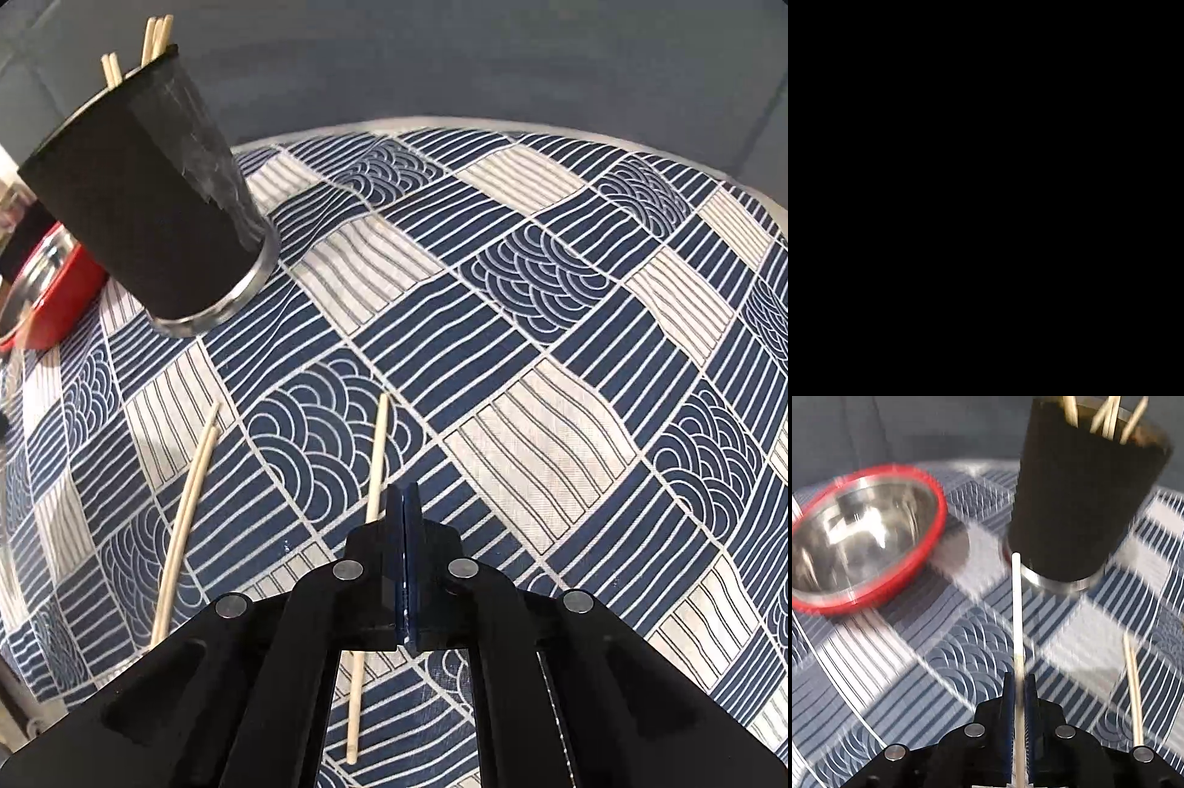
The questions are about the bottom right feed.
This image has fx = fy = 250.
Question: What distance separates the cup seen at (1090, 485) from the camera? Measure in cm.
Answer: 14.3

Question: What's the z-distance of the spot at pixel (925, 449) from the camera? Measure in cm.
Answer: 32.8

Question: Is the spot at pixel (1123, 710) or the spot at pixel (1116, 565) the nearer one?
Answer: spot at pixel (1123, 710)

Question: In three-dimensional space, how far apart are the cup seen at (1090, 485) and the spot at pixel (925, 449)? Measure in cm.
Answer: 28.3

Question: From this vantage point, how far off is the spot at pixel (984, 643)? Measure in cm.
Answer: 21.1

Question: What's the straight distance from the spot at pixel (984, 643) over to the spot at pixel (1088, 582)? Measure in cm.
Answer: 12.0

